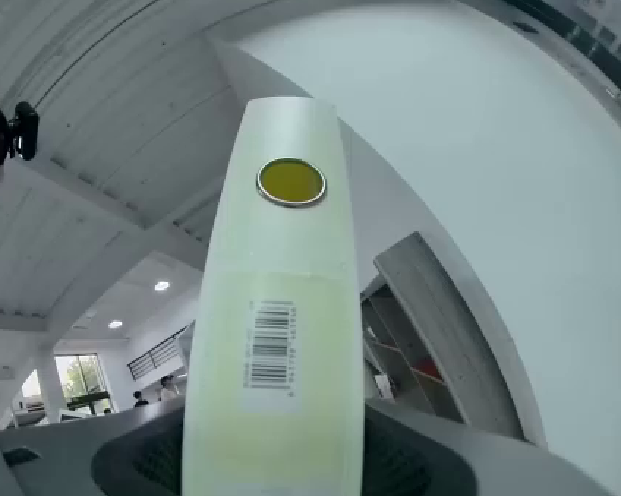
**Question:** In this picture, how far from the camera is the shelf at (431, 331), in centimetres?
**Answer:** 44.9 cm.

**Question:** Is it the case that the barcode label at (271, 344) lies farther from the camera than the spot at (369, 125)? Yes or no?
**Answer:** No.

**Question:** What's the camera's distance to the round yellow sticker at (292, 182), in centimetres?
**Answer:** 10.7 cm.

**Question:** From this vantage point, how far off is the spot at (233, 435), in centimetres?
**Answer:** 5.3 cm.

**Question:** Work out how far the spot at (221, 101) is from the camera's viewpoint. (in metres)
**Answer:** 1.518 m.

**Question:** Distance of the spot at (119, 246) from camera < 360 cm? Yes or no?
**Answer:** Yes.

